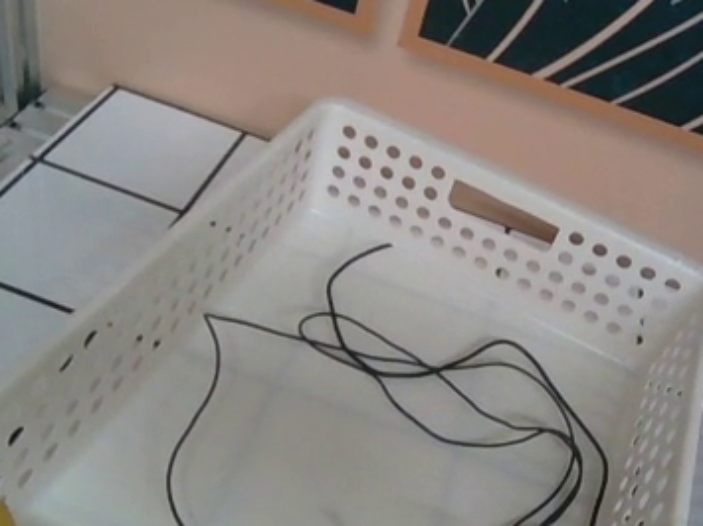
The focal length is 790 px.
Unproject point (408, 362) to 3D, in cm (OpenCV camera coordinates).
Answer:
(3.2, 5.5, 43.5)

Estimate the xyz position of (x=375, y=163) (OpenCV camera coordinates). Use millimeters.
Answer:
(15, -61, 476)

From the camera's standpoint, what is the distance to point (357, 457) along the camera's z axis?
38.9cm

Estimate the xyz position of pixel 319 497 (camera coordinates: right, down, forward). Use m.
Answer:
(-0.015, 0.110, 0.370)

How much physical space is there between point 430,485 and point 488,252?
6.03 inches

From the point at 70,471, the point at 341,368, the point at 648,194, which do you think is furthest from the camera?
the point at 648,194

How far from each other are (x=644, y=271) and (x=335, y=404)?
0.628ft

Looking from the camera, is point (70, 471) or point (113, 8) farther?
point (113, 8)

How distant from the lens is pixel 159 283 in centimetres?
36.5

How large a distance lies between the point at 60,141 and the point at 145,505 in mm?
269

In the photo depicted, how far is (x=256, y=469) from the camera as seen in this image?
37.4 cm

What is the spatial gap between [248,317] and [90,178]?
0.148 meters

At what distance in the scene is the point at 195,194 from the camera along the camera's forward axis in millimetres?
508

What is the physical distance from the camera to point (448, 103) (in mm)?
509

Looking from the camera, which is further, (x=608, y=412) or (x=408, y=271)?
(x=408, y=271)

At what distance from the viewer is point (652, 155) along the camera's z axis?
490mm

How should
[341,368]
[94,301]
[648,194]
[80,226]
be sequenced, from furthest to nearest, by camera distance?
[648,194], [80,226], [341,368], [94,301]

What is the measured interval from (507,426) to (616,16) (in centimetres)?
24.1

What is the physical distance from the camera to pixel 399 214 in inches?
19.21

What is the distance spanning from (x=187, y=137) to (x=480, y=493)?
1.025ft

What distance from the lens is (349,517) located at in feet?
1.199

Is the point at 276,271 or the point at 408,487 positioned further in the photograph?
the point at 276,271

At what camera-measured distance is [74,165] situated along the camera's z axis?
50.4cm
